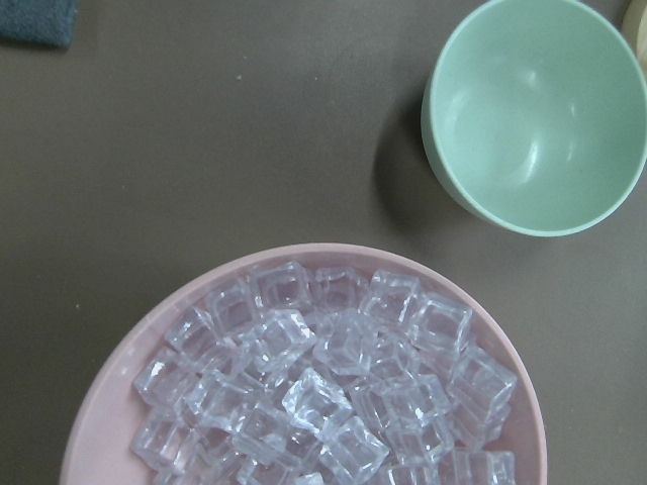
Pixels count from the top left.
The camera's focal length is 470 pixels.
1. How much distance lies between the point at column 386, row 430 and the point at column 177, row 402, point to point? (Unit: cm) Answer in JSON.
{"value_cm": 10.1}
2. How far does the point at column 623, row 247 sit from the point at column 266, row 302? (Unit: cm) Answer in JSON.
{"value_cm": 26.0}
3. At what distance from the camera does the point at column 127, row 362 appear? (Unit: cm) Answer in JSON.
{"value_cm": 19.0}
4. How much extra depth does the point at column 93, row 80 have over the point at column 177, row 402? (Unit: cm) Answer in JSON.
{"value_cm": 4.6}
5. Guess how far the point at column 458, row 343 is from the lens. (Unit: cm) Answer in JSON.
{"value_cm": 21.4}
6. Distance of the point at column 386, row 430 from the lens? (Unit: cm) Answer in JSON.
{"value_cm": 22.8}
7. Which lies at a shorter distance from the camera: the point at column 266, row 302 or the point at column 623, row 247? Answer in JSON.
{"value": "point at column 266, row 302"}
